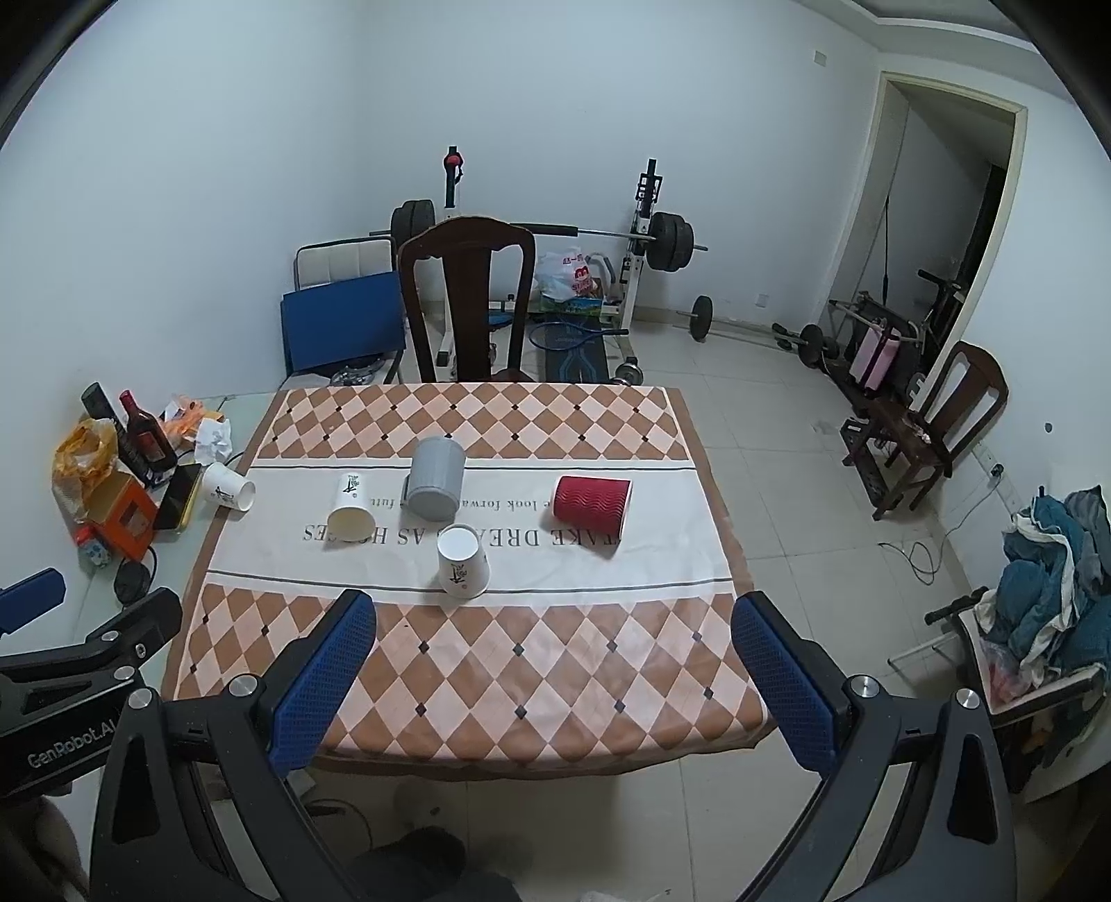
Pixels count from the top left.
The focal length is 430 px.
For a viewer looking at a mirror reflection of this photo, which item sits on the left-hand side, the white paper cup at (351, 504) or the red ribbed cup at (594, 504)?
the red ribbed cup

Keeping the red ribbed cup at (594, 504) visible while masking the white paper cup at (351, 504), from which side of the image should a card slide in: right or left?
left

